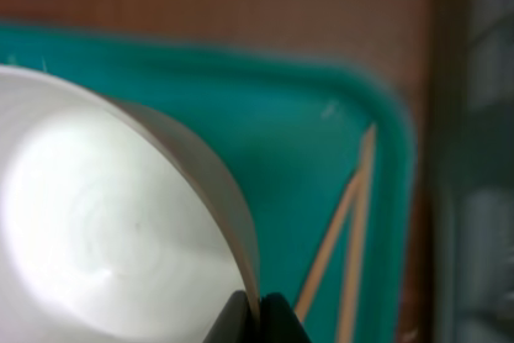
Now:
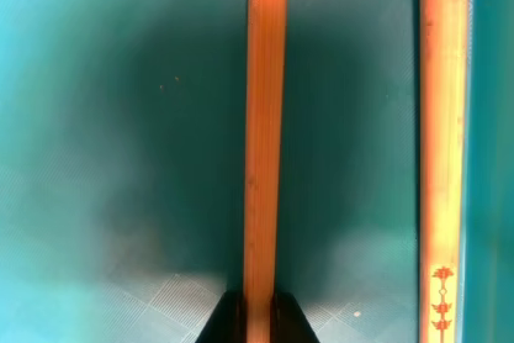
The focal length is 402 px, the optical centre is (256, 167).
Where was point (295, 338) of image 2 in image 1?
on the gripper
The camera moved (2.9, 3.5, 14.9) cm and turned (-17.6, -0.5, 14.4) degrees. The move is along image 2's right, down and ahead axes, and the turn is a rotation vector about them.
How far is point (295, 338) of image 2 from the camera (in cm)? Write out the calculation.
In image 1: it moves with the camera, so can't triangulate
Depth by eye ≈ 7.0 cm
